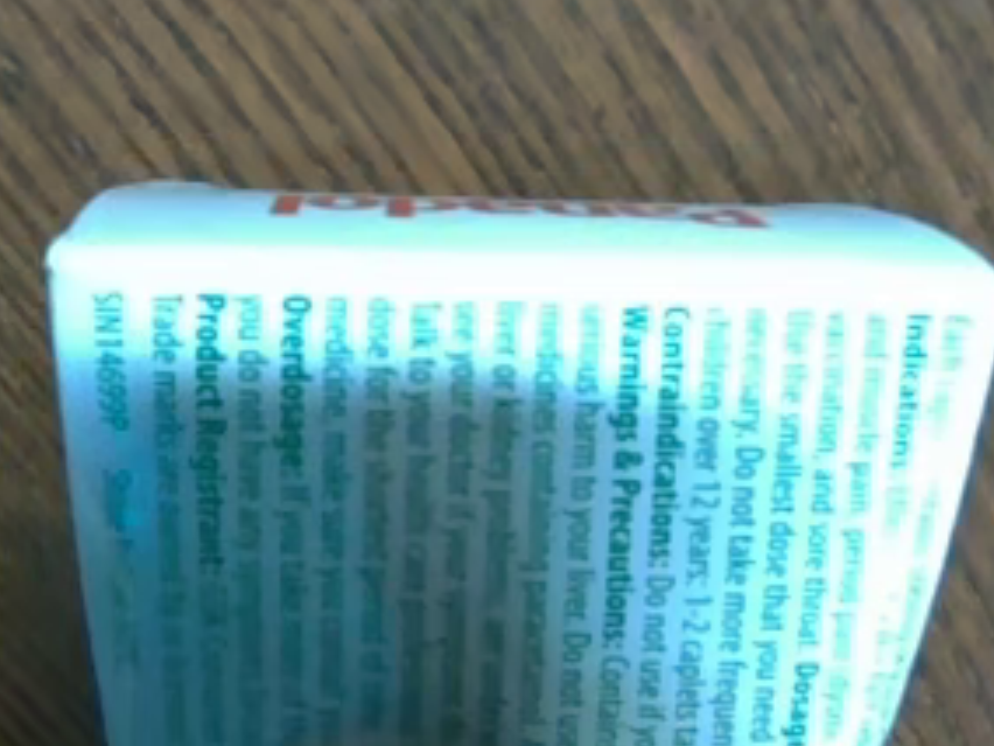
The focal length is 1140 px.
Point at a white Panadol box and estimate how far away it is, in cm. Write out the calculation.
Position in the image: (526, 450)
Endpoints: (88, 615), (913, 642)
Size in the image = √((913 - 88)² + (642 - 615)²) = 825 px
Real size ≈ 4.5 cm
Depth = focal length × real size / size in the image = 1140 × 4.5 / 825 = 6.2 cm
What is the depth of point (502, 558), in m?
0.060
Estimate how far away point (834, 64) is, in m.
0.081
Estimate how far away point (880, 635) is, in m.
0.062
